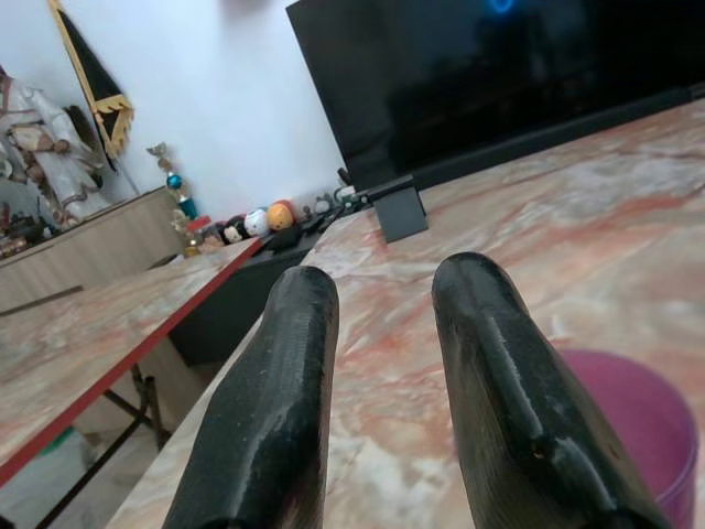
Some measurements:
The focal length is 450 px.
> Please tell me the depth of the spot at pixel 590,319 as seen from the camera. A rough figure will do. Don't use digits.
thirty-two centimetres
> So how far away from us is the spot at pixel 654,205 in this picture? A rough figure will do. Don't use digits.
forty-four centimetres
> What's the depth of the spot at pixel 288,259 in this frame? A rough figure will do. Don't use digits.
one hundred forty centimetres
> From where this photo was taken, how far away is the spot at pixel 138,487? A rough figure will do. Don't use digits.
thirty-five centimetres
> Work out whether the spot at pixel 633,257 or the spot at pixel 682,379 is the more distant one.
the spot at pixel 633,257
